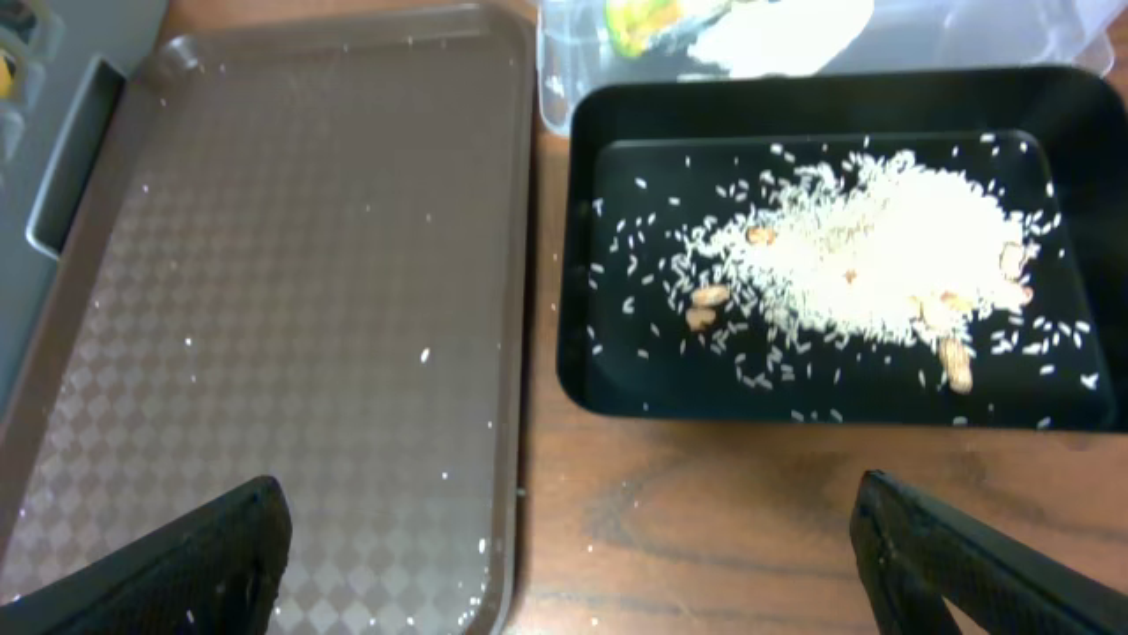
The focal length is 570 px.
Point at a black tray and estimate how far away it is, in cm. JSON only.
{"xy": [1047, 108], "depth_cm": 29.6}
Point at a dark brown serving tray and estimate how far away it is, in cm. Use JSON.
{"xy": [279, 336], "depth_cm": 33.4}
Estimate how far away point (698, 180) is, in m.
0.333
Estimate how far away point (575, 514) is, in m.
0.281
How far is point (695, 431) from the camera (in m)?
0.287
